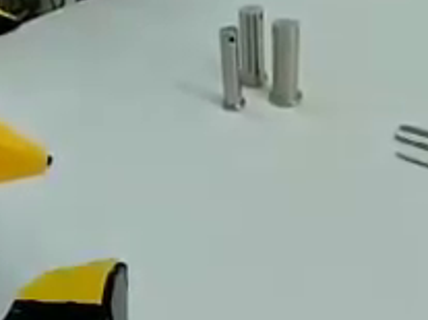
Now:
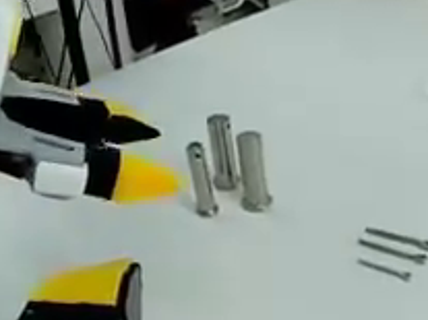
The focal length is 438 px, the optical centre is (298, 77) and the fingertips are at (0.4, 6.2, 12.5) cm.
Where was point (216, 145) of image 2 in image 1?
[246, 38]
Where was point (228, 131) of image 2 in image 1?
[260, 22]
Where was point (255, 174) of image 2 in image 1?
[288, 64]
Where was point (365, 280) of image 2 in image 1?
[403, 172]
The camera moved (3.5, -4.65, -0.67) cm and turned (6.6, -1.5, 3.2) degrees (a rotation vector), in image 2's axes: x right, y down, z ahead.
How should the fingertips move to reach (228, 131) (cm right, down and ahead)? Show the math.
Match in image 1: (260, 22)
Lens distortion: small
With the camera's turn undone = (260, 22) rotated by (-6.6, 1.5, -3.2) degrees = (270, 75)
Shift in y = 75 - 131 = -56 px
Pixels from centre = 75 - 77 = -2 px
Depth = (focal length × move down - pixels from centre × move ahead) / shift = (438 × (-4.65) - (-2) × (-0.67)) / (-56) = (-2036.7 - 1.34) / (-56) = -2038.04 / (-56) = 36.4 cm
Right of the camera = (x - centre x) × depth / focal length = (228 - 298) × 36.4 / 438 = -5.8 cm
Down from the camera = (y - centre y) × depth / focal length = (131 - 77) × 36.4 / 438 = 4.5 cm
Offset = (right, down, depth) - fingertips = (-5.8, 4.5, 36.4) - (0.4, 6.2, 12.5) = (-6.2, -1.7, 23.9) cm
Would closing now pinch that exact spot? no
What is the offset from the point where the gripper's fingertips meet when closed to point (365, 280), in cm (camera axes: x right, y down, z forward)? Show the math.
Match in image 1: (403, 172)
Lens distortion: significant, but it mostly cancels in the depth
With the camera's turn undone = (403, 172) rotated by (-6.6, 1.5, -3.2) degrees = (426, 221)
Shift in x = 426 - 365 = 61 px
Pixels from centre = 426 - 298 = 128 px
Depth = (focal length × move right - pixels from centre × move ahead) / shift = (438 × 3.5 - 128 × (-0.67)) / 61 = (1533 - (-85.76)) / 61 = 1618.76 / 61 = 26.5 cm
Right of the camera ≈ 4.4 cm
Down from the camera ≈ 13.3 cm
Offset = (right, down, depth) - fingertips = (4.4, 13.3, 26.5) - (0.4, 6.2, 12.5) = (4.0, 7.1, 14.0) cm
Would closing now pinch that exact spot? no
